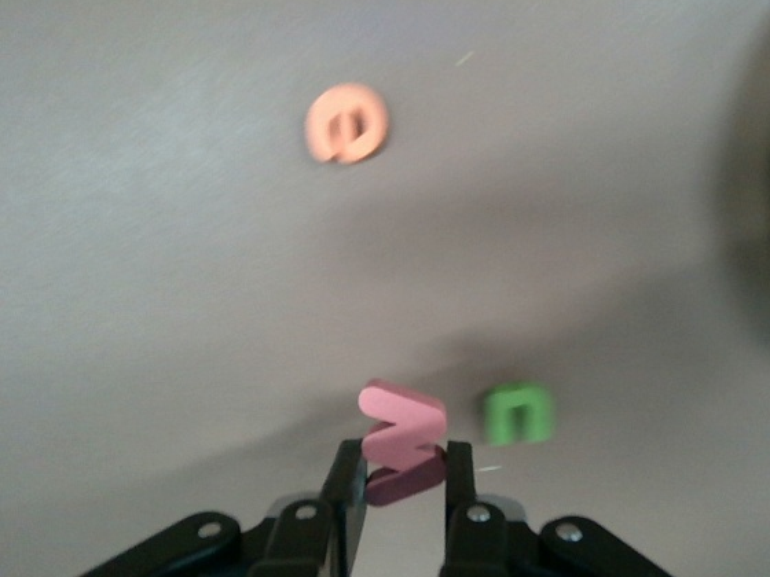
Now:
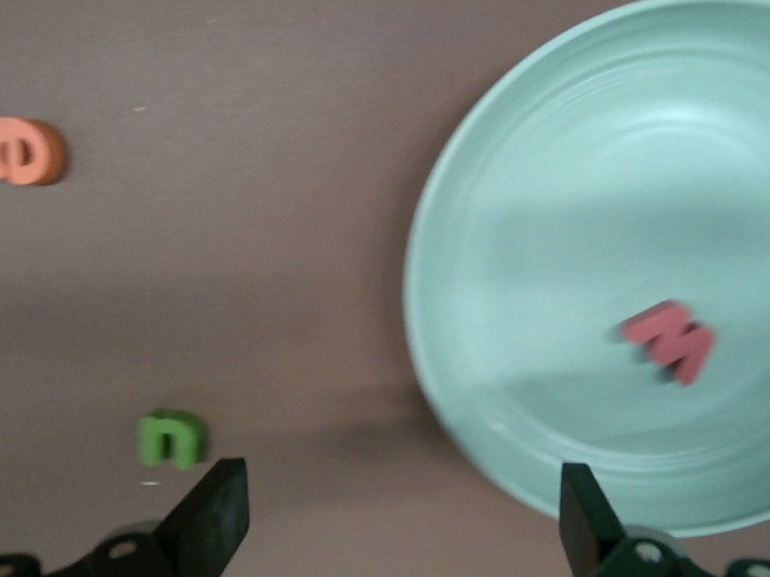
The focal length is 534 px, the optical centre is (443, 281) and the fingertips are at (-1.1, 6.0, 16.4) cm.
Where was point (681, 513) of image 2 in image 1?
out of view
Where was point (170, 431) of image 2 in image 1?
[524, 403]
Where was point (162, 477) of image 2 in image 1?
[503, 459]
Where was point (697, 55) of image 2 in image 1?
out of view
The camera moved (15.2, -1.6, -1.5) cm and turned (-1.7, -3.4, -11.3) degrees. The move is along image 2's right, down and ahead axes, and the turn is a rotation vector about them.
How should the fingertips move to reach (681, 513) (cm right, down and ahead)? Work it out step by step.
Same point in image 1: out of view, so can't triangulate
Estimated depth: about 21.6 cm
Right of the camera = (x - centre x) * depth / focal length = (681 - 443) * 21.6 / 534 = 9.6 cm
Down from the camera = (y - centre y) * depth / focal length = (513 - 281) * 21.6 / 534 = 9.4 cm
Offset = (right, down, depth) - fingertips = (9.6, 9.4, 21.6) - (-1.1, 6.0, 16.4) = (10.7, 3.4, 5.2) cm
Between the fingers? no
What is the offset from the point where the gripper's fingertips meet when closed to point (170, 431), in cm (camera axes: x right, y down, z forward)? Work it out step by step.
Same point in image 1: (524, 403)
Lens distortion: small
With the camera's turn undone = (524, 403) rotated by (1.7, 3.4, 11.3) degrees = (532, 404)
Parallax in x = 532 - 170 = 362 px
Pixels from centre = 532 - 443 = 89 px
Depth = (focal length * move right - pixels from centre * move ahead) / parallax = (534 * 15.2 - 89 * (-1.5)) / 362 = (8116.8 - (-133.5)) / 362 = 8250.3 / 362 = 22.8 cm
Right of the camera: about -11.8 cm
Down from the camera: about 6.5 cm
Offset = (right, down, depth) - fingertips = (-11.8, 6.5, 22.8) - (-1.1, 6.0, 16.4) = (-10.7, 0.5, 6.4) cm
Between the fingers? no
